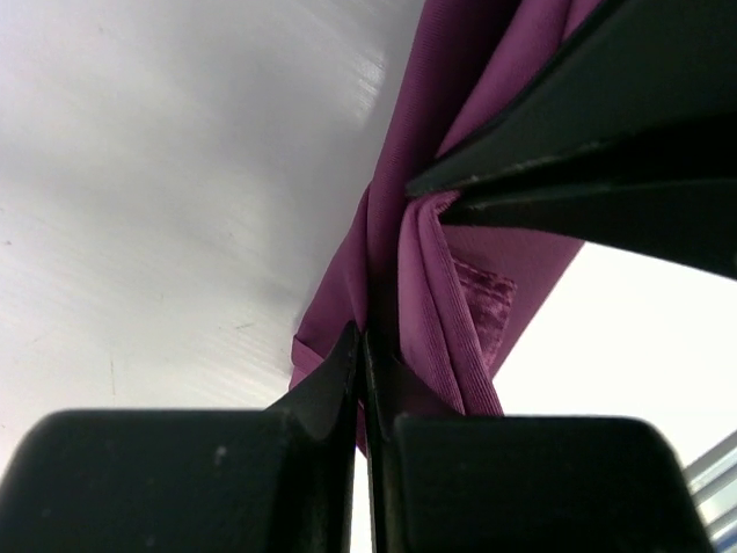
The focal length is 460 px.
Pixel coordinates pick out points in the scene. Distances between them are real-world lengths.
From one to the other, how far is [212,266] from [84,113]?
0.056m

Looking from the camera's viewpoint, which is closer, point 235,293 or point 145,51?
point 145,51

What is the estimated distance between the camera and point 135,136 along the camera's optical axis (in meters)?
0.130

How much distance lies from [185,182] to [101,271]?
0.043 metres

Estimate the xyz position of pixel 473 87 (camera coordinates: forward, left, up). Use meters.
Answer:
(0.124, -0.029, 0.051)

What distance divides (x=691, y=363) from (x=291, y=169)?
0.592 feet

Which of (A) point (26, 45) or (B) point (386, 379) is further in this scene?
(A) point (26, 45)

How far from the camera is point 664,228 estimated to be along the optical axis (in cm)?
6.2

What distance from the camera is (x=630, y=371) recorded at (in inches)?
7.40

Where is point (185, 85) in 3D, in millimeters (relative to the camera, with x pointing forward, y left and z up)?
(125, 51, 53)

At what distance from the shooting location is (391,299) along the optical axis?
14.0 centimetres

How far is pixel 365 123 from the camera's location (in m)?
0.134

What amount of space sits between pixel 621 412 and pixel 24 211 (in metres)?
0.238

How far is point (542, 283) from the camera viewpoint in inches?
6.19

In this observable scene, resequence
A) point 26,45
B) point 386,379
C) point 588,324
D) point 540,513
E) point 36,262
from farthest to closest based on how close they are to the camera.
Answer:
point 588,324
point 36,262
point 26,45
point 386,379
point 540,513

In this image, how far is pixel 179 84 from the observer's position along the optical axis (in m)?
0.125

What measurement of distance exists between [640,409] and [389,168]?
0.526 feet

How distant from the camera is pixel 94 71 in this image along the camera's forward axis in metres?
0.122

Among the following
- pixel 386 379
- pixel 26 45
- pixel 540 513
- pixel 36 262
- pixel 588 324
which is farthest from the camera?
pixel 588 324

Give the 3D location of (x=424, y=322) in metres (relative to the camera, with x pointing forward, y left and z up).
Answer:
(0.110, -0.014, -0.011)

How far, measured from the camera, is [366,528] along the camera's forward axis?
0.069 meters

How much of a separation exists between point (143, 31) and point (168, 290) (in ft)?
0.254
